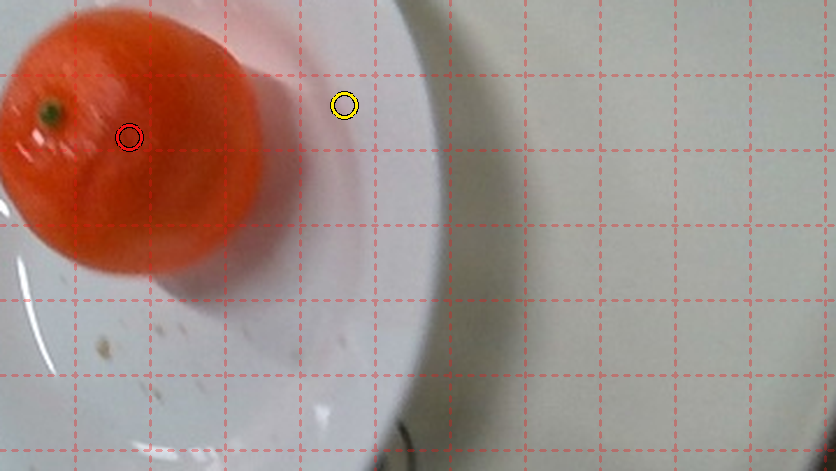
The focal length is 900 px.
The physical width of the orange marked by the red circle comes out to 71 mm.
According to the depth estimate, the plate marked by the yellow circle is 240 mm from the camera.
